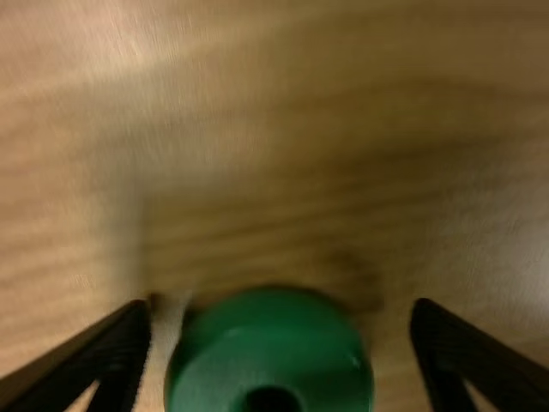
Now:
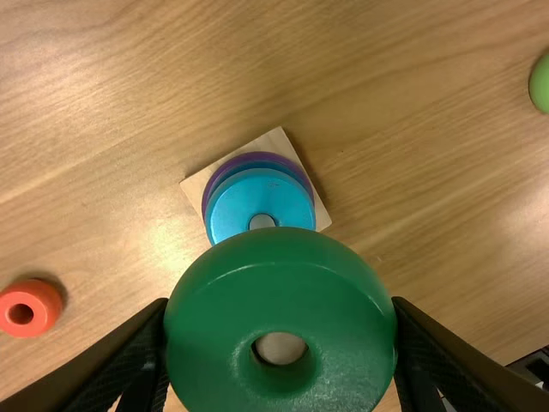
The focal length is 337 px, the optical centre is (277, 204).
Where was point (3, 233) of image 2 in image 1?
out of view
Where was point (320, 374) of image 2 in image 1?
moved
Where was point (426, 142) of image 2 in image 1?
out of view
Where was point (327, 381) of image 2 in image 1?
out of view
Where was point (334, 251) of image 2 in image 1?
on the gripper
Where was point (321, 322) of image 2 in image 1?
moved
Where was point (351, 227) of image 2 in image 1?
out of view
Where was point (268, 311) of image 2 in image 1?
moved
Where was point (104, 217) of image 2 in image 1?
out of view
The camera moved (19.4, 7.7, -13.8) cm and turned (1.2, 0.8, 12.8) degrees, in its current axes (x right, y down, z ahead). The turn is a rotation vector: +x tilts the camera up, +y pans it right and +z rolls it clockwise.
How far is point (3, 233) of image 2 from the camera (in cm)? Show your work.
Same point in image 1: out of view, so can't triangulate
Estimated depth: about 24.9 cm
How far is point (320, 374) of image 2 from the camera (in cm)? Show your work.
Same point in image 1: it moved, so can't triangulate
Estimated depth: about 7.1 cm
